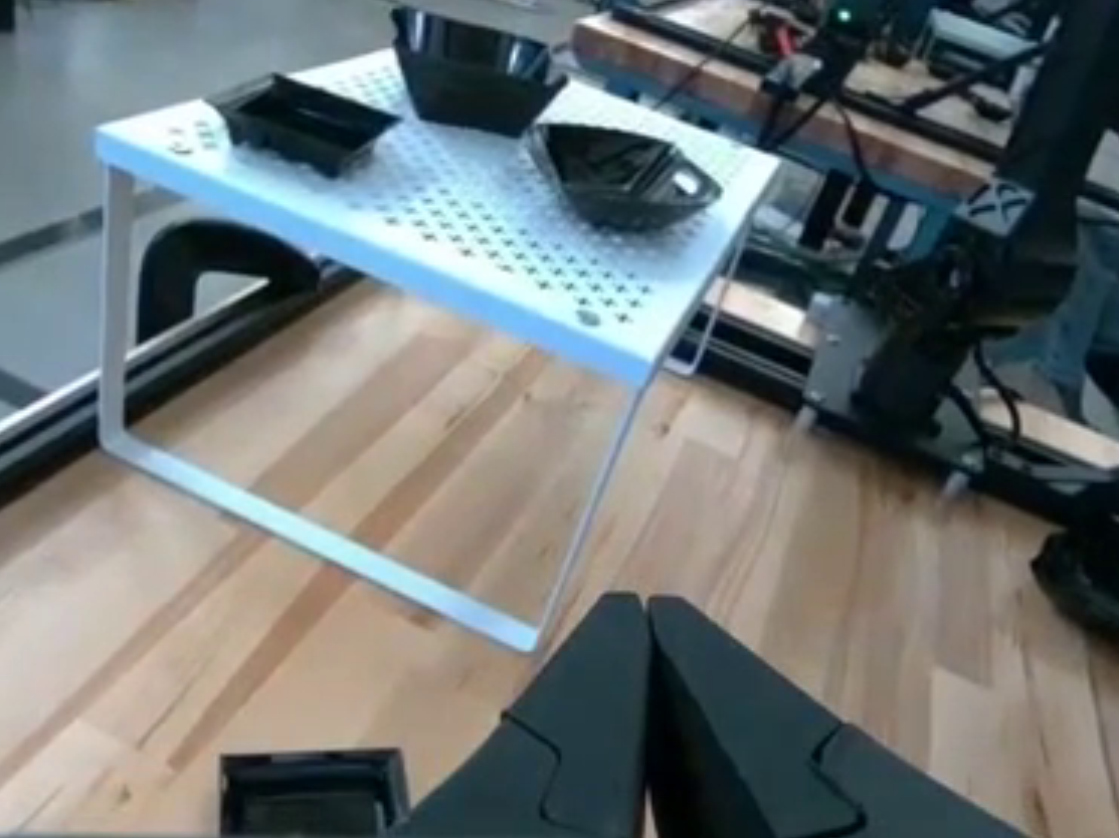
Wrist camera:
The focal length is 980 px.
How wide is the black dish near (484, 88) where the fingers would close on it?
A. 7.4 cm
B. 4.8 cm
C. 11.4 cm
Answer: A
Could you estimate how far the white stand near (444, 218) is from the camera?
A. 39.0 cm
B. 18.3 cm
Answer: A
